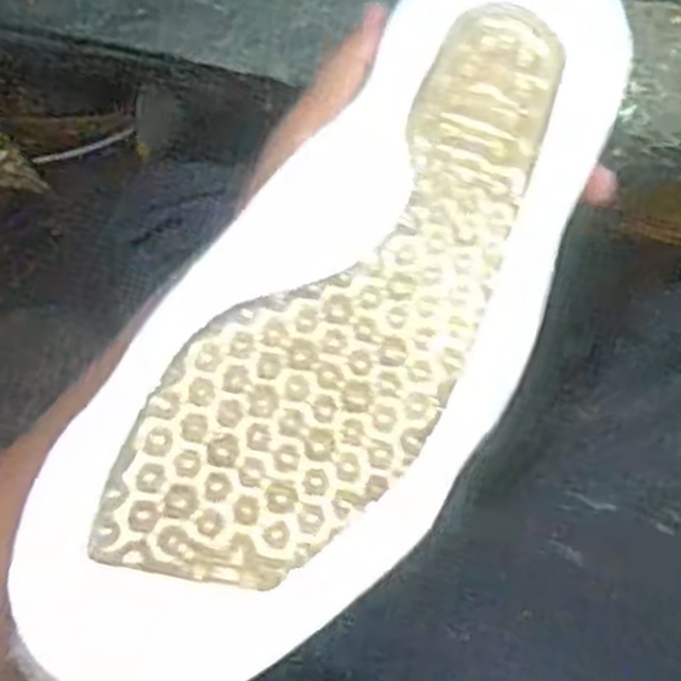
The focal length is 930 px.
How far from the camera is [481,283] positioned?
1.061ft

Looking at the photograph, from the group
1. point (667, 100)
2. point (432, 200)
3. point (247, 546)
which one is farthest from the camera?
point (667, 100)

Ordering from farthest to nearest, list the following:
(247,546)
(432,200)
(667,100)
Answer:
1. (667,100)
2. (432,200)
3. (247,546)

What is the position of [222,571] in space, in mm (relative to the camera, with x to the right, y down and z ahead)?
(-35, 69, 288)

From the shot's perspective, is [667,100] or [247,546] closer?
[247,546]

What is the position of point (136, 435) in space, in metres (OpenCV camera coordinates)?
(-0.063, 0.029, 0.297)

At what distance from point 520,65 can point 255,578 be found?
0.21m

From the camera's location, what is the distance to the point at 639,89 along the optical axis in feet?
1.44

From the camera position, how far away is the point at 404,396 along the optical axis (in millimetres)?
313

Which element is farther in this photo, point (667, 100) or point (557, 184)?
point (667, 100)

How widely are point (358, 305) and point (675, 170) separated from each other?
0.701ft

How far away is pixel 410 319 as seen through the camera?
0.32 meters

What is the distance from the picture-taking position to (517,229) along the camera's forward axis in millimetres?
329

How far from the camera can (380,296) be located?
320mm

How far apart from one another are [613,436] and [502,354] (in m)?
0.14

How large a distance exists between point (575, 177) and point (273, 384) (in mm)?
131

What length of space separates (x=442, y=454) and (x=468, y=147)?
0.11 metres

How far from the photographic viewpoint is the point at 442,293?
1.055ft

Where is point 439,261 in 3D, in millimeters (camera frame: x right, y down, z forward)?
(35, -28, 325)

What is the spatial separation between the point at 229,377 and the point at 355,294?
51 mm

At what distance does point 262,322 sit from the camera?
31.5cm

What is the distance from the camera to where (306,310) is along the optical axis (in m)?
0.32

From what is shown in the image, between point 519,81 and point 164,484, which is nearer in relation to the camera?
point 164,484
